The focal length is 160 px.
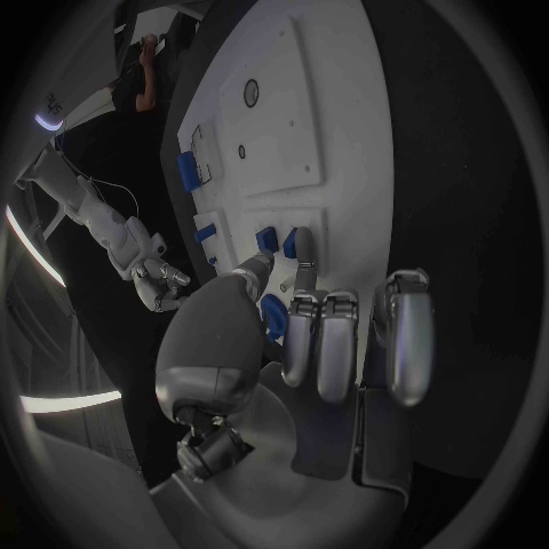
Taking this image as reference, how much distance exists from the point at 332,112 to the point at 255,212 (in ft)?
0.38

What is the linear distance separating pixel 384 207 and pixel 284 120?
0.09 meters

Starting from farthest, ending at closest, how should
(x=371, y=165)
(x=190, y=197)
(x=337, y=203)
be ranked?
(x=190, y=197) → (x=337, y=203) → (x=371, y=165)

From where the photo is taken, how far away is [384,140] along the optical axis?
6.7 cm

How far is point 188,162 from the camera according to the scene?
0.760 ft

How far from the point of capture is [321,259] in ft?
0.43

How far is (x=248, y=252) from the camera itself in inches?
9.32

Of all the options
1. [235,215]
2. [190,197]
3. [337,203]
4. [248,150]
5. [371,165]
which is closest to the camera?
[371,165]

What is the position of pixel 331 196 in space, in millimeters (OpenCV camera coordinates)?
(41, -49, 110)

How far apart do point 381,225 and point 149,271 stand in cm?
42.0

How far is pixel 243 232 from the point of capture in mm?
227

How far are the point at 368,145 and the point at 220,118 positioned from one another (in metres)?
0.18

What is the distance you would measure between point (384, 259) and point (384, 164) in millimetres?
53

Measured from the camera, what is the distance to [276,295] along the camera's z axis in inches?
9.11

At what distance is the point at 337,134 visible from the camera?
85 mm

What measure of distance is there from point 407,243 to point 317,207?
72 mm

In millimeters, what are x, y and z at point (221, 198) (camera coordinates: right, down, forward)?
(-91, -101, 232)

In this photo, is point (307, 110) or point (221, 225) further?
point (221, 225)

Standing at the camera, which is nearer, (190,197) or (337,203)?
(337,203)

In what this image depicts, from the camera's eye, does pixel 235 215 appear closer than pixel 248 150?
No

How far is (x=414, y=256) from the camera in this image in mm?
84

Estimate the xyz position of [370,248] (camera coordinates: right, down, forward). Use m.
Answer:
(0.069, -0.016, 0.104)

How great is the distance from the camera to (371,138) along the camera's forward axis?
0.07 metres
